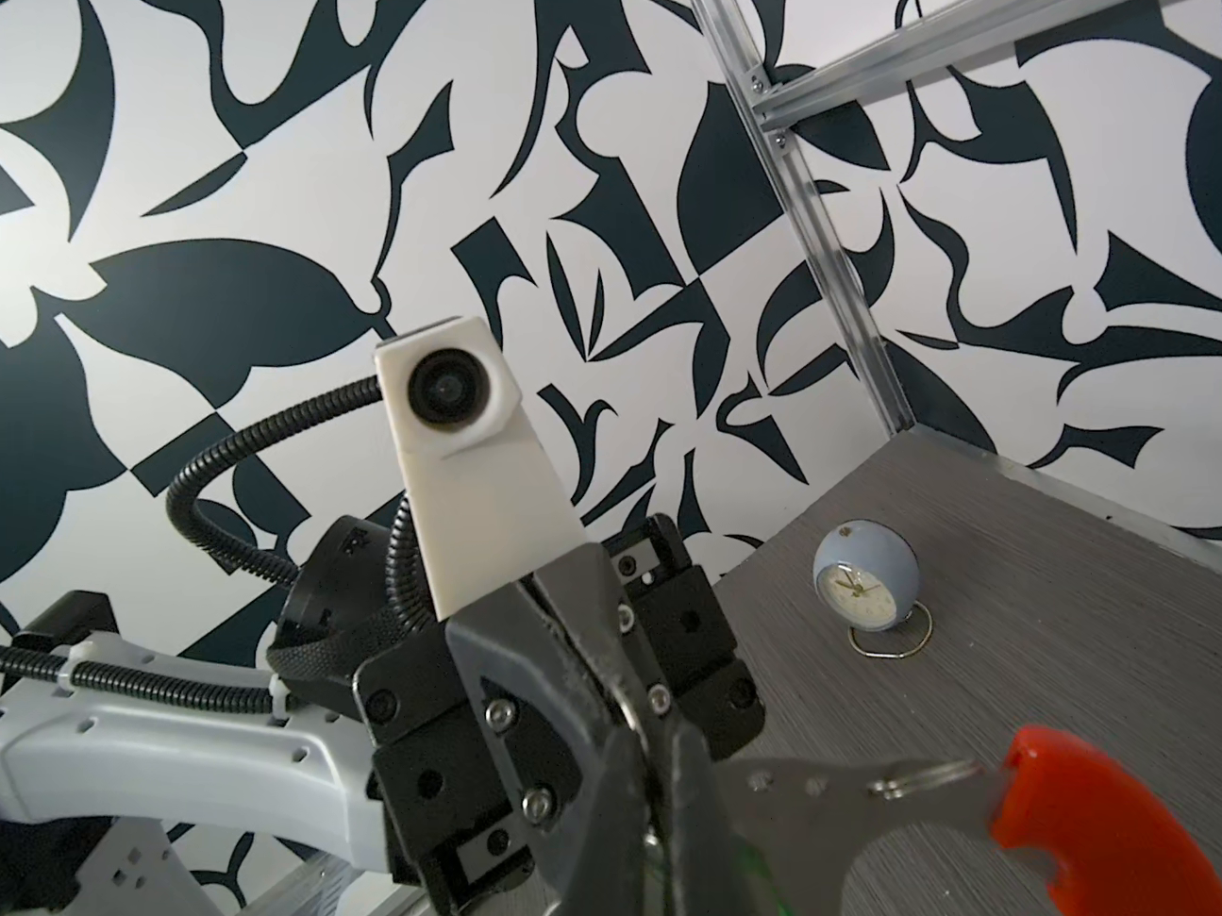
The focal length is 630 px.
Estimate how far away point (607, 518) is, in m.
0.781
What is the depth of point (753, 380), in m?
0.802
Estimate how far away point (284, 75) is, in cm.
59.1
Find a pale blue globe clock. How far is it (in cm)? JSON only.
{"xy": [863, 591], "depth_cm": 54.5}
